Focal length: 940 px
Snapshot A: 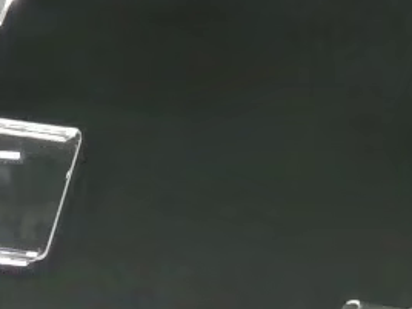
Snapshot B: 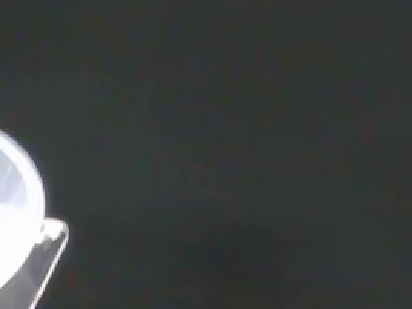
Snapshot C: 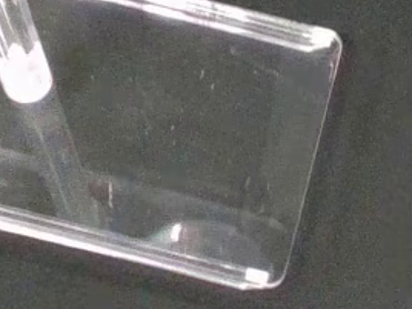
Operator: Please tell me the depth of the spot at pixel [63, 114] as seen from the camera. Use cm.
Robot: Along the camera's viewing axis, the spot at pixel [63, 114] is 32.4 centimeters out.
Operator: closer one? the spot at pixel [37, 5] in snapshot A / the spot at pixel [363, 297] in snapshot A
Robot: For the spot at pixel [37, 5] in snapshot A versus the spot at pixel [363, 297] in snapshot A, closer to the camera is the spot at pixel [363, 297] in snapshot A.
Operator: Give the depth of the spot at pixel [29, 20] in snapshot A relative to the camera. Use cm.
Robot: Looking through the camera, the spot at pixel [29, 20] in snapshot A is about 67.0 centimeters away.
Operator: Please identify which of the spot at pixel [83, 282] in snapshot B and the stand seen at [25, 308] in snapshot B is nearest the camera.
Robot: From the camera's viewpoint, the closer of the spot at pixel [83, 282] in snapshot B and the stand seen at [25, 308] in snapshot B is the stand seen at [25, 308] in snapshot B.
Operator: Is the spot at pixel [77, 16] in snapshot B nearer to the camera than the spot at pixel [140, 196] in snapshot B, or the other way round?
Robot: Depth-wise, of the spot at pixel [140, 196] in snapshot B and the spot at pixel [77, 16] in snapshot B, the nearer is the spot at pixel [140, 196] in snapshot B.
